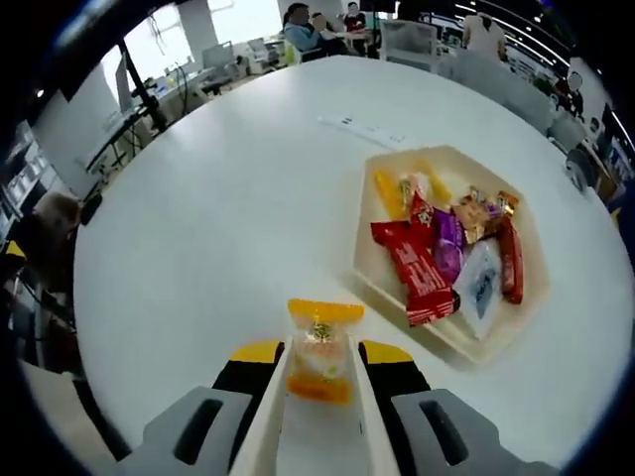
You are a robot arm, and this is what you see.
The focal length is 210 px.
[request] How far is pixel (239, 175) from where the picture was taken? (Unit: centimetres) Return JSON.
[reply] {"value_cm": 24.2}
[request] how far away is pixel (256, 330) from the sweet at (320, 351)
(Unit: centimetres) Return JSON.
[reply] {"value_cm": 5.9}
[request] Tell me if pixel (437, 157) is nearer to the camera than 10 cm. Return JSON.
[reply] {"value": false}
